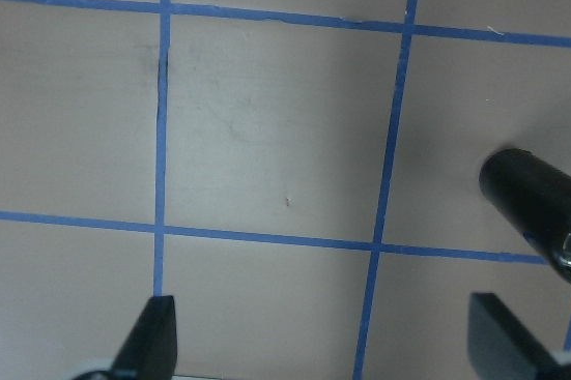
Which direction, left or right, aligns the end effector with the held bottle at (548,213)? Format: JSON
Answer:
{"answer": "right"}
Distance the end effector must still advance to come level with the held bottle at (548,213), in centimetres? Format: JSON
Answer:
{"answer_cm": 21.7}
